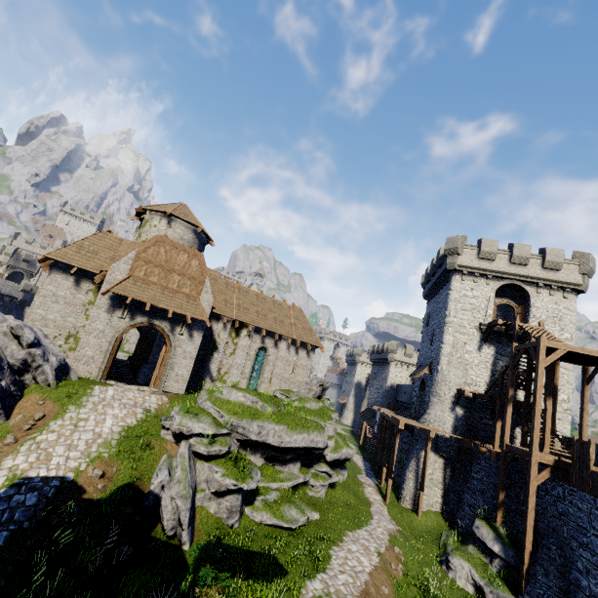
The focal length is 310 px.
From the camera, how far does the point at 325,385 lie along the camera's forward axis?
25.7 m

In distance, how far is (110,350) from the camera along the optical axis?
683 inches

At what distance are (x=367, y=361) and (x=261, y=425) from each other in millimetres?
60159

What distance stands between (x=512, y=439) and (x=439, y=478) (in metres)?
6.57

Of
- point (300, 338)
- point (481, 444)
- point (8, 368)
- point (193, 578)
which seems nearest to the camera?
point (193, 578)

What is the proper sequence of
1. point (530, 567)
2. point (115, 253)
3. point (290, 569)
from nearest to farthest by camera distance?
point (290, 569), point (530, 567), point (115, 253)

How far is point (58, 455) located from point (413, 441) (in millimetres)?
25123

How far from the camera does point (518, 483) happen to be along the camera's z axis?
17.8 metres

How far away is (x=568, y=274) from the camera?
26.8 m

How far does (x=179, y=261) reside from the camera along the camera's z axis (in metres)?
20.0

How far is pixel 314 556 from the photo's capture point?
13.0m

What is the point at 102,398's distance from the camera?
1496cm

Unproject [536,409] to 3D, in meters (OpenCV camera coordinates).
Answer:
(12.10, 5.66, 16.18)

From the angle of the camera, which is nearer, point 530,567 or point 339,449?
point 530,567

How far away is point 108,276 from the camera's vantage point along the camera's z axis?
17.7m

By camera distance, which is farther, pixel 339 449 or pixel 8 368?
pixel 339 449

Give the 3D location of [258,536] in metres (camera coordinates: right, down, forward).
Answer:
(-1.78, 10.23, 13.42)

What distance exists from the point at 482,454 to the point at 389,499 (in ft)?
25.8

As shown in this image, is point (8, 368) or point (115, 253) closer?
point (8, 368)

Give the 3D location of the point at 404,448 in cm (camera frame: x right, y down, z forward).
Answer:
(1018, 1450, 3043)

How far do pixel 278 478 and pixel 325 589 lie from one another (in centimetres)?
590

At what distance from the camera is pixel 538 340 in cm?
1716

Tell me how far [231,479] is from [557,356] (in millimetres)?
17514
